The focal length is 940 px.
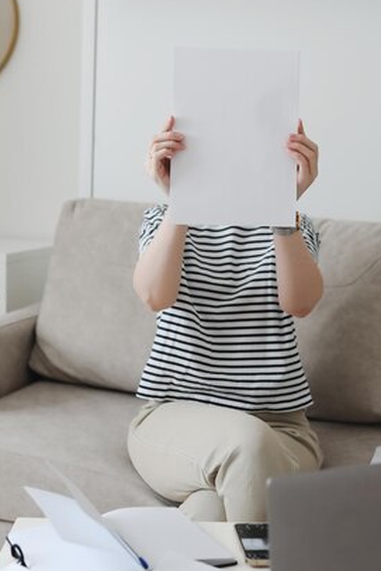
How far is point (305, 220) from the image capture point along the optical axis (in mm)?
1963

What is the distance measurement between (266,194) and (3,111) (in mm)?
1869

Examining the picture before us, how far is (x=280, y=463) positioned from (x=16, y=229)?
1.84 m

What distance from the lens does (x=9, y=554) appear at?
3.60 feet

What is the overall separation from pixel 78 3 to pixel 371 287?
1.50 m

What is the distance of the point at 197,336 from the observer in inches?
72.8

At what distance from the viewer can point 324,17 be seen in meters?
2.52

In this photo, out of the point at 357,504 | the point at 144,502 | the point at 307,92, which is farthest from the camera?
the point at 307,92

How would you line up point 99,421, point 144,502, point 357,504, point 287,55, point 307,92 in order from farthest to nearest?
point 307,92 → point 99,421 → point 144,502 → point 287,55 → point 357,504

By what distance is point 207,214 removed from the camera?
5.03 ft

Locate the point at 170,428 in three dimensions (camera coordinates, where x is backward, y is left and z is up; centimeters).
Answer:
(-176, 4, -27)

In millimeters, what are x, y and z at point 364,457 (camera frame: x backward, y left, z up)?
(-1915, -356, -351)

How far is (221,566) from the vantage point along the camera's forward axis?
1079 mm

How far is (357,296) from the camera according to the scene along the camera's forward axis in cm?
213

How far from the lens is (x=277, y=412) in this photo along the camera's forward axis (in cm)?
184

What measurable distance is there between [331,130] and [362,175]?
15cm

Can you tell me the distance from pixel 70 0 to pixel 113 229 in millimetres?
1033

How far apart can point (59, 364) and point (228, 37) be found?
1.02 metres

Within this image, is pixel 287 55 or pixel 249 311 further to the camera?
pixel 249 311

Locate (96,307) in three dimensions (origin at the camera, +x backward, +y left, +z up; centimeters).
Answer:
(-233, 23, -5)

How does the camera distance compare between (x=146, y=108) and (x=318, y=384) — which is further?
(x=146, y=108)

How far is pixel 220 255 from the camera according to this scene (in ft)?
6.23

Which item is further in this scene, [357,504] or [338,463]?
[338,463]
